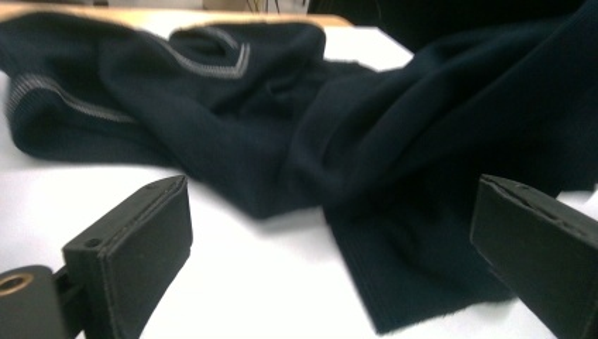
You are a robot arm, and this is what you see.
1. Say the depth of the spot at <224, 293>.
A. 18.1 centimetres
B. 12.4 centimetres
A
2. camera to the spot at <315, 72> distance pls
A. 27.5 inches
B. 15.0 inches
B
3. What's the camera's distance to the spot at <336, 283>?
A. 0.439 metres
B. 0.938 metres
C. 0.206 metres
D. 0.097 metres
C
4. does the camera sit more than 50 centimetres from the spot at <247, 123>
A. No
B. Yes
A
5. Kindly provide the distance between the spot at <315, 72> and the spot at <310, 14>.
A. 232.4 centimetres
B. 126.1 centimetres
B
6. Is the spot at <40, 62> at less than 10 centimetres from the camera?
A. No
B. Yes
A
